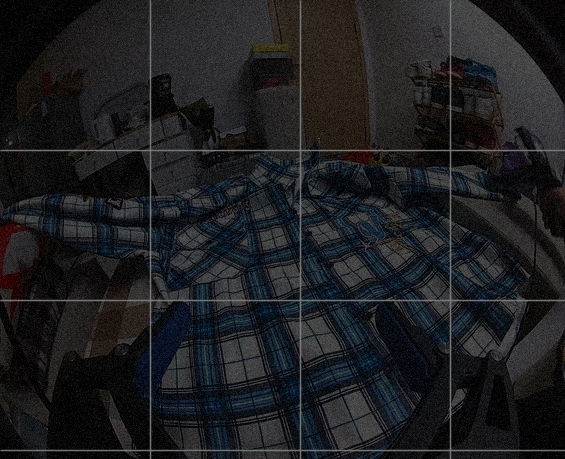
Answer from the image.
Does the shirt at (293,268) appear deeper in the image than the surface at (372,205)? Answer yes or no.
no
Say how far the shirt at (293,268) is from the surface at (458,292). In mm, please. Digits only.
227
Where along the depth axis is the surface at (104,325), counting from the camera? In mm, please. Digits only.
235
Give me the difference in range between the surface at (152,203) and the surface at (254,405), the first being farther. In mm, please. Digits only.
199
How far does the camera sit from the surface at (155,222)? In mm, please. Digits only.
333
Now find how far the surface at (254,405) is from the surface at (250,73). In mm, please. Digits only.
1952
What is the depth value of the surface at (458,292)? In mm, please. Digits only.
199
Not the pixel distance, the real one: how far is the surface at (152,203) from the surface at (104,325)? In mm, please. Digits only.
236
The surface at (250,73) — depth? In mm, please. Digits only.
1367
